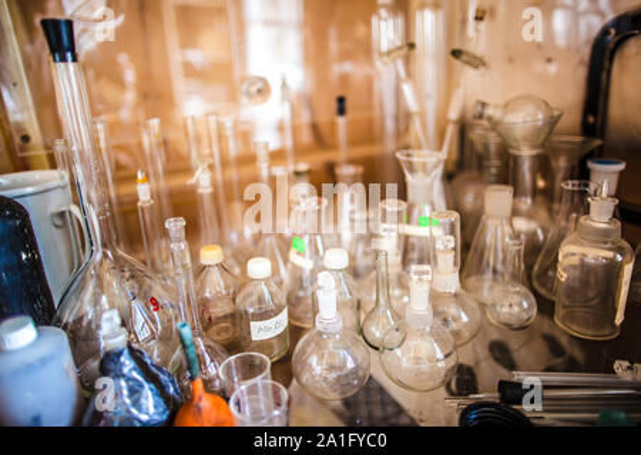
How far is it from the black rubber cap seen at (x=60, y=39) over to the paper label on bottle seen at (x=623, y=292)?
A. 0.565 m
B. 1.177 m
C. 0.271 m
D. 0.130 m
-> A.
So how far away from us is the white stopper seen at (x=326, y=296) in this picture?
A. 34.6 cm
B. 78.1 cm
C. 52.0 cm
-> C.
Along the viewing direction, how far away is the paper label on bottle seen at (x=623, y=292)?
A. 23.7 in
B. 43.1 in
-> A.
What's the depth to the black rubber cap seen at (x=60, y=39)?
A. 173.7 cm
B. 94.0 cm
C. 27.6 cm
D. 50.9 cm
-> D.
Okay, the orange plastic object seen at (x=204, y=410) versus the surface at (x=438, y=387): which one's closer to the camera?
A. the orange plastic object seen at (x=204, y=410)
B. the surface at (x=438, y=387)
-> A.
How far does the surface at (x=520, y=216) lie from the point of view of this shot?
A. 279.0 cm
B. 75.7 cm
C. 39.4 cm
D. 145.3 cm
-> B.
